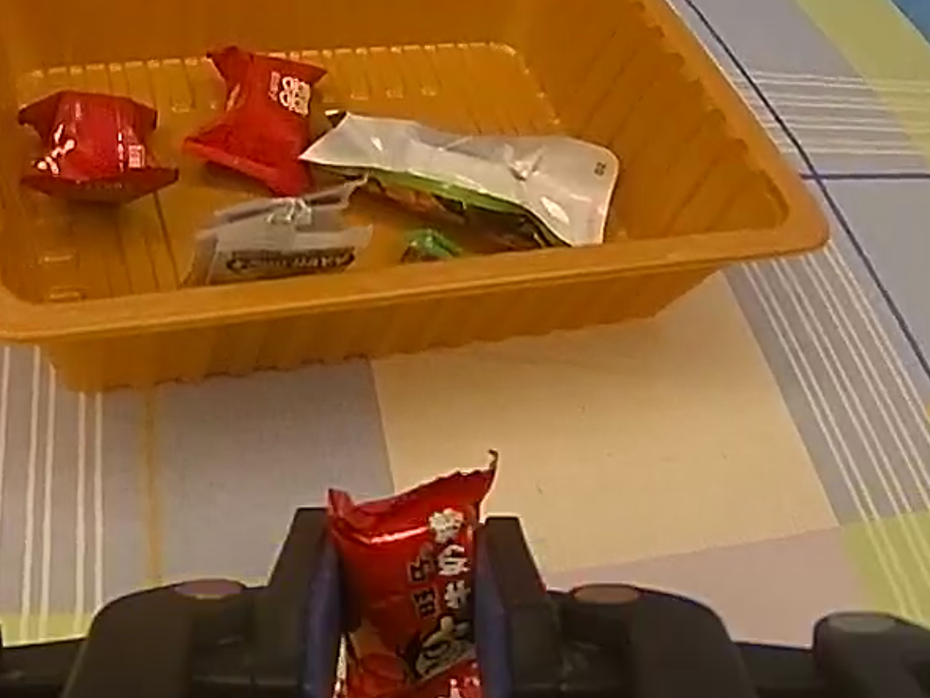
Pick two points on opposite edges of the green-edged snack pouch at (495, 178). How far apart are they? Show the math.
Actual span ≈ 10.6 cm
Endpoints: (318, 139), (608, 203)
Span in the image = sqrt((608 - 318)^2 + (203 - 139)^2) = 297 px
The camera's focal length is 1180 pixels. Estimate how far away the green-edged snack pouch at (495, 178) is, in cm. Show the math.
Distance from the camera = focal length * actual span / span in the image = 1180 * 10.6 / 297 = 42.1 cm
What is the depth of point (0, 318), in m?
0.279
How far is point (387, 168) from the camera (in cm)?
41.1
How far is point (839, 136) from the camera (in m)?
0.532
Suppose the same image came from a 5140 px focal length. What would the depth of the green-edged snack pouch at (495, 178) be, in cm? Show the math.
Distance from the camera = focal length * actual span / span in the image = 5140 * 10.6 / 297 = 183.4 cm
